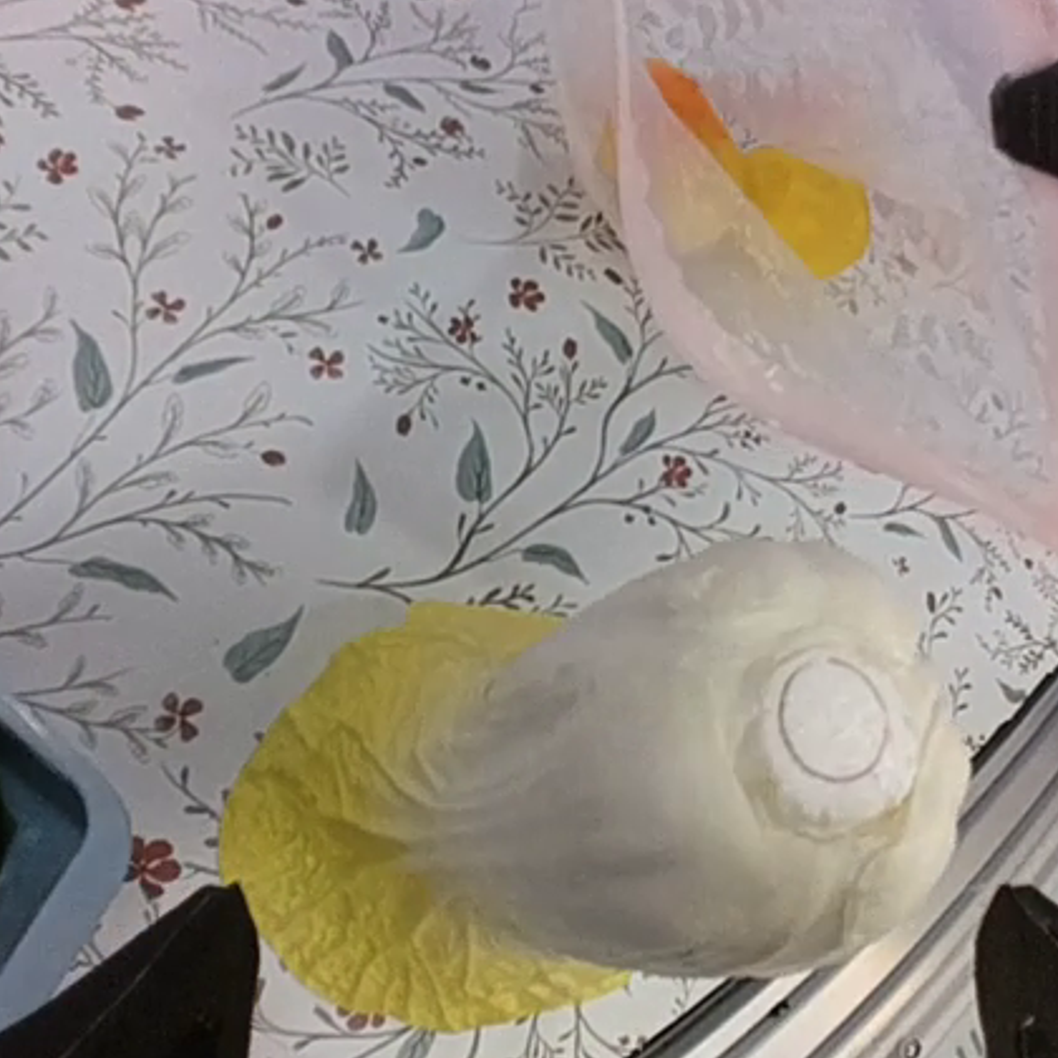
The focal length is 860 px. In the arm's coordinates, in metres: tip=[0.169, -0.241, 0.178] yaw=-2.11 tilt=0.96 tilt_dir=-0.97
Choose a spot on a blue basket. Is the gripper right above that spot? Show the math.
Blue basket: pixel (13, 981)
Where the gripper would land: (361, 886)
Gap right in the picture ≈ -0.081 m
Gap up in the picture ≈ -0.026 m
Picture right, in the arm's axes = (cos(yaw), sin(yaw)) = (cos(-2.11), sin(-2.11)) = (-0.513, -0.858)
Picture up, in the arm's axes = (-sin(yaw), cos(yaw)) = (0.858, -0.513)
Move = gap right × picture right + gap up × picture up = -0.081 × (-0.513, -0.858) + (-0.026) × (0.858, -0.513) = (0.019, 0.083) m
New position = tip + move = (0.169, -0.241) + (0.019, 0.083) = (0.188, -0.158) m
Distance to move = √(0.019² + 0.083²) = 0.085 m
Lined up (within 0.02 m)? 0.085 ≥ 0.02, so no
